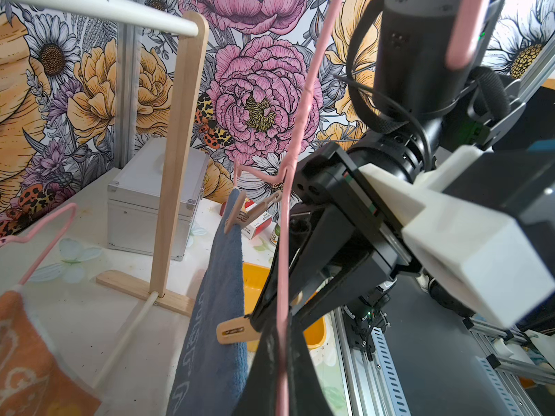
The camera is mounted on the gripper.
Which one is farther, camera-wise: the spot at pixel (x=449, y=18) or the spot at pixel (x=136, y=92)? The spot at pixel (x=136, y=92).
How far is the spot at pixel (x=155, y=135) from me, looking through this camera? 74.4 cm.
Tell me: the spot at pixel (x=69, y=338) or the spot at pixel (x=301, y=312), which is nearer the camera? The spot at pixel (x=301, y=312).
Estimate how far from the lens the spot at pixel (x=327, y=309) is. 14.3 cm.
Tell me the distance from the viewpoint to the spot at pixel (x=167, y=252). 41.5 cm.
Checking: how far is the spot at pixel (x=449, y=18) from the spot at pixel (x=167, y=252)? 44.1 cm.
